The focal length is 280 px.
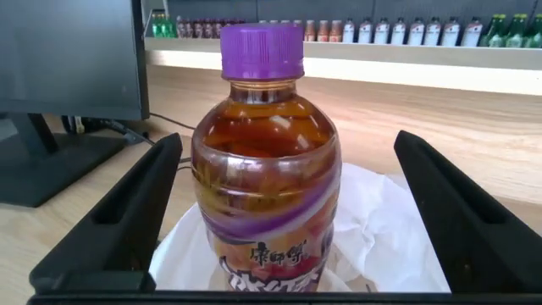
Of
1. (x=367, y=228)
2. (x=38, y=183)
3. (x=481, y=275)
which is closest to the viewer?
(x=481, y=275)

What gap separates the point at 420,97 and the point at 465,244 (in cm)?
30.8

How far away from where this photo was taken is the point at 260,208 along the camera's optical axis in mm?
103

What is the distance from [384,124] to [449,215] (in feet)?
1.02

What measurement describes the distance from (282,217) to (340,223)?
0.18m

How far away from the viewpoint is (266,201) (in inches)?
4.01

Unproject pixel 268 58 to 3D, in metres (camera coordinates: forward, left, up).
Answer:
(0.100, 0.001, 0.033)

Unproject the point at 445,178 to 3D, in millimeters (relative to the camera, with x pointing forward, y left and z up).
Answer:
(95, -59, -9)

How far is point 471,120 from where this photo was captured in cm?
33.5

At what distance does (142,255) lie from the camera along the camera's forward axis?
0.09 m

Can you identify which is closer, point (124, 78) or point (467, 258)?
point (467, 258)

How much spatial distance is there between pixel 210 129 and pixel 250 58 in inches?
1.22

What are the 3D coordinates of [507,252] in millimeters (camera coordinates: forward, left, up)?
(68, -57, -24)

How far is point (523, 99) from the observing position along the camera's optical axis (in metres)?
0.31

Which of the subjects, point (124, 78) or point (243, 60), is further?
point (124, 78)

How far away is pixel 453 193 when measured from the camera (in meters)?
0.09

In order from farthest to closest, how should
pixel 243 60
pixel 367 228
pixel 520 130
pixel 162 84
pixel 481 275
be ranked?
pixel 162 84
pixel 520 130
pixel 367 228
pixel 243 60
pixel 481 275

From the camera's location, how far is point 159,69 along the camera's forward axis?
1.580 feet

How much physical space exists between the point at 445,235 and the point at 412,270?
169 millimetres

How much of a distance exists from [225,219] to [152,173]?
0.03 meters

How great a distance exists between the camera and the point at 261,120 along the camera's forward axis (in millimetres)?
106

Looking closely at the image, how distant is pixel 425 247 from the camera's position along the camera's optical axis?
0.23 meters

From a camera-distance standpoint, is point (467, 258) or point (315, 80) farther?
point (315, 80)
